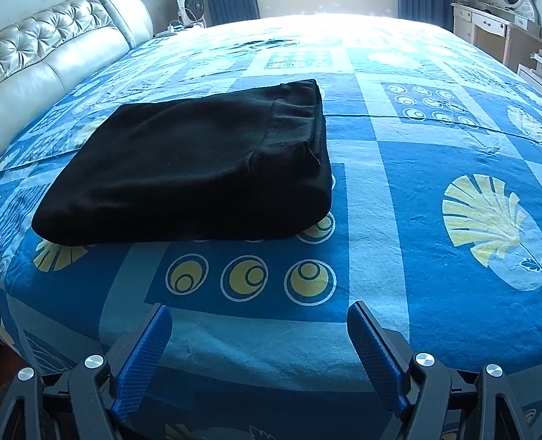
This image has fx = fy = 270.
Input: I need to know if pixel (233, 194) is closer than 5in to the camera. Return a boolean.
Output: False
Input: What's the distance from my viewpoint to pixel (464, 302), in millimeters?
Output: 143mm.
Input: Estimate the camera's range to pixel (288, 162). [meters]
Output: 0.178m.
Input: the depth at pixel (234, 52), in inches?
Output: 25.3in.
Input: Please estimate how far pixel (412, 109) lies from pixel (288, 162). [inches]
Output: 10.4in.
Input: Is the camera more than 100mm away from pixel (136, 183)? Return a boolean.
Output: True
